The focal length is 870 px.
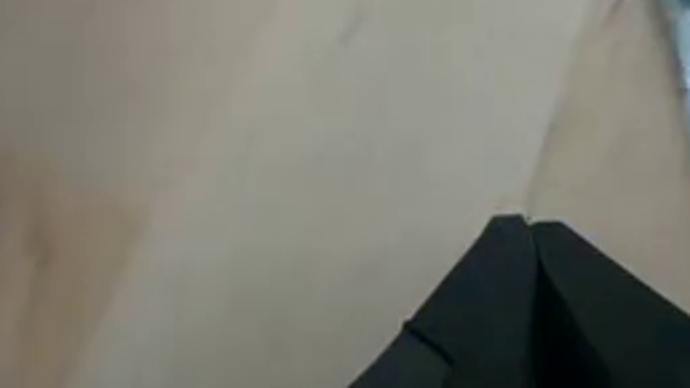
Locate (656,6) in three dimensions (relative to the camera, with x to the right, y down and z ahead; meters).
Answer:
(0.044, -0.026, 0.117)

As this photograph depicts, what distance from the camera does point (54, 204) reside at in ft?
0.364

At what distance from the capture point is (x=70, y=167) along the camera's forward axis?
11.2 centimetres

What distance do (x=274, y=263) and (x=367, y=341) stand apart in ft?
0.048

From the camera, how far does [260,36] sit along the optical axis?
118mm

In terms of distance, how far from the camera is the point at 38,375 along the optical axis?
4.15 inches

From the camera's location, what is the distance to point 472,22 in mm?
117

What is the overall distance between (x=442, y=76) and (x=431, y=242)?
0.023 metres

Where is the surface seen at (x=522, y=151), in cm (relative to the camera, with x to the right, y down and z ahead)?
(2.3, -0.6, 11.1)

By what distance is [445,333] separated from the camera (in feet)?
0.249

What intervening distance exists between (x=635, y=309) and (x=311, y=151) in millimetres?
48

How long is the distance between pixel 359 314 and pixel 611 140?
0.040m

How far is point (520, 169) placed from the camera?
0.110 meters

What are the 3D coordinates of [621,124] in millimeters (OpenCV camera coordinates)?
(37, -9, 112)

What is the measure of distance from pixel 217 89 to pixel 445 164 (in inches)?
1.23

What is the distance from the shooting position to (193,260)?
108 mm

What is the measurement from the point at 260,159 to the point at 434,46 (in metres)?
0.028

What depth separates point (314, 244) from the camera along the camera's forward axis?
0.354ft
